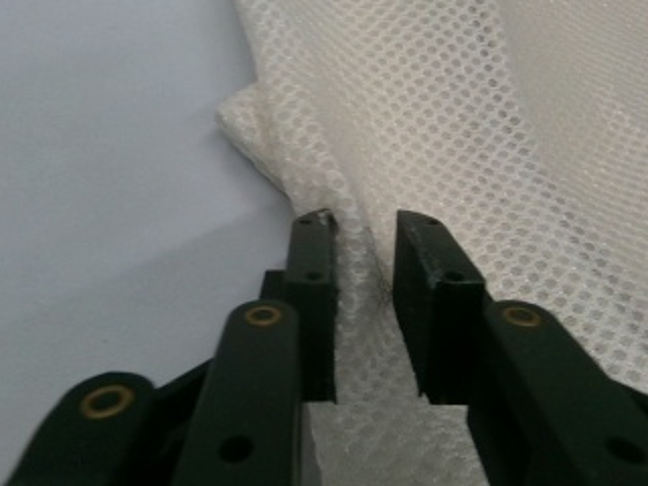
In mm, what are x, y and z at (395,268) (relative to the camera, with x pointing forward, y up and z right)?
(97, -6, 16)

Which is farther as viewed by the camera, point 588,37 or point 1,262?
point 588,37

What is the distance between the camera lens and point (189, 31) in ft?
0.56

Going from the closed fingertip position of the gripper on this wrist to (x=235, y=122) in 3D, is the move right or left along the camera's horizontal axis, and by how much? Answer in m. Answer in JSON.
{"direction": "left", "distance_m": 0.034}

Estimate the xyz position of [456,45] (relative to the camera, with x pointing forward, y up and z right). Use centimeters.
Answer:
(15.6, 7.0, 4.7)

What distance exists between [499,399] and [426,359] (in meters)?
0.01

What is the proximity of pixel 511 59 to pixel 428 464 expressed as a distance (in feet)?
0.47

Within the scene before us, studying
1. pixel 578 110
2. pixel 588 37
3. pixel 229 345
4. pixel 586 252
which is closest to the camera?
pixel 229 345

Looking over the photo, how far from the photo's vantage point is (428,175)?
13.1 cm

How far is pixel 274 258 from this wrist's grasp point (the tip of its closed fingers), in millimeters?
44

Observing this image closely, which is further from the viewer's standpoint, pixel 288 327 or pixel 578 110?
pixel 578 110

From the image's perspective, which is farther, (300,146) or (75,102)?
(75,102)

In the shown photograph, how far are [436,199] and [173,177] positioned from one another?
0.285 ft

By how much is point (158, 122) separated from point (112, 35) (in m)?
0.04

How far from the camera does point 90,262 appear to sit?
13.4cm

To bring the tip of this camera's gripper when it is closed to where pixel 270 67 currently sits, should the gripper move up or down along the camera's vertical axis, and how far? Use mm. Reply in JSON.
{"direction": "up", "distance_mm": 50}

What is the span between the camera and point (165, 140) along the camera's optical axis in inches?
5.99

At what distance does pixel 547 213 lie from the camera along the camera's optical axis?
135 millimetres

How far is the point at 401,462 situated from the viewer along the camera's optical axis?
0.295ft

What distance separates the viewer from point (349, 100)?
135 millimetres

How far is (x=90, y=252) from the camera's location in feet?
0.44

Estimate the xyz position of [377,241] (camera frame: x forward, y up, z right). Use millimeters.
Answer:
(117, 0, 14)

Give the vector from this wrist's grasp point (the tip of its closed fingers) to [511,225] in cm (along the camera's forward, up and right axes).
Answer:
(1.8, 0.7, 4.6)

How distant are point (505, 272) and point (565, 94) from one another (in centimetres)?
9.4

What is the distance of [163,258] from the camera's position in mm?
139

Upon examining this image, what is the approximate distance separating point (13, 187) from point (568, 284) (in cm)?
16.9

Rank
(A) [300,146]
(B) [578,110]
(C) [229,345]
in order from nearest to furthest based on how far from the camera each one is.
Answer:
(C) [229,345] → (A) [300,146] → (B) [578,110]
